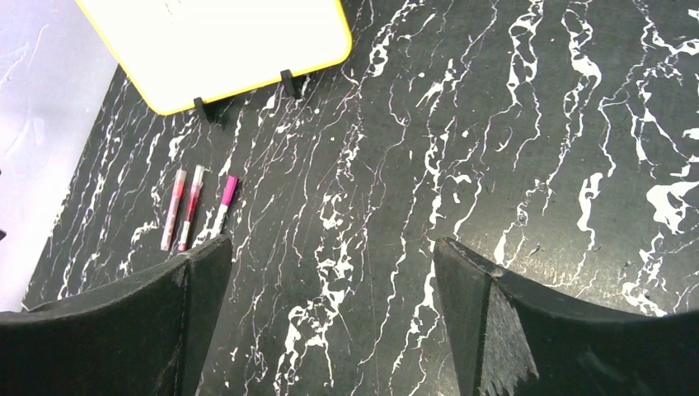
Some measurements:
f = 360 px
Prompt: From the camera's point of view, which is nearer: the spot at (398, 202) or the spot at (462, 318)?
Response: The spot at (462, 318)

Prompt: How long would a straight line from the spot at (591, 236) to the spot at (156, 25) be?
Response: Roughly 54.6 centimeters

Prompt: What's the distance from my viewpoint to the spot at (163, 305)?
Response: Roughly 9.4 centimeters

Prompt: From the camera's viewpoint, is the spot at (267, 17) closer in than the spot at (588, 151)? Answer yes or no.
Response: No

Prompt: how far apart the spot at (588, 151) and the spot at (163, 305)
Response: Roughly 34.8 centimeters

